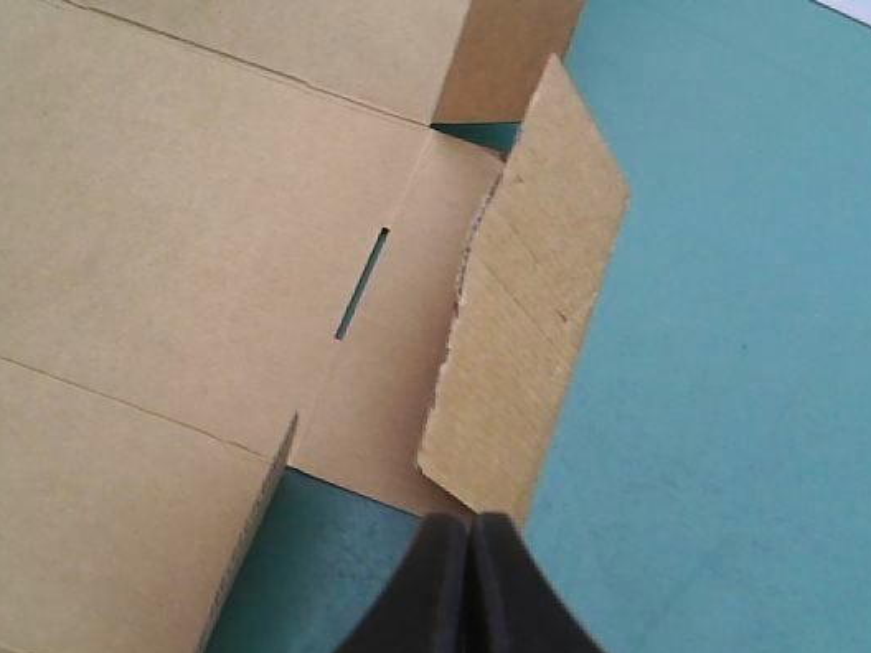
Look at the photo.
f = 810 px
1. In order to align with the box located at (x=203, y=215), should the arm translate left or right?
That's left.
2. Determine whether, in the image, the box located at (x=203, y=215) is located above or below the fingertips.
The box located at (x=203, y=215) appears above the fingertips in the image.
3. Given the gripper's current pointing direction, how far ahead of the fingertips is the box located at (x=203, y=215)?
Around 27.5 centimetres forward.
